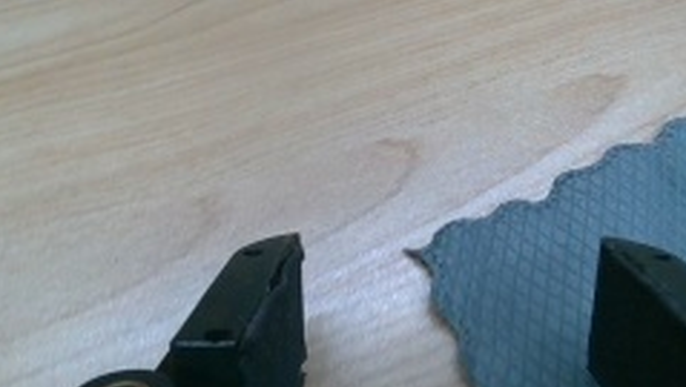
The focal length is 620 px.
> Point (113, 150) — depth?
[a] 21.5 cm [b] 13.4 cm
b
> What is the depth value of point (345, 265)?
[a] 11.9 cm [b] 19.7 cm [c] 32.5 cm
a
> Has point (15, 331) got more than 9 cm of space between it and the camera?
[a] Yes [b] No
a
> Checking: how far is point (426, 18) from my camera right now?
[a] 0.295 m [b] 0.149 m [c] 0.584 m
b
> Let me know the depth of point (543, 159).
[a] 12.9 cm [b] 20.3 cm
a
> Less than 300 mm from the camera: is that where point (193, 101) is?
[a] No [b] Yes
b
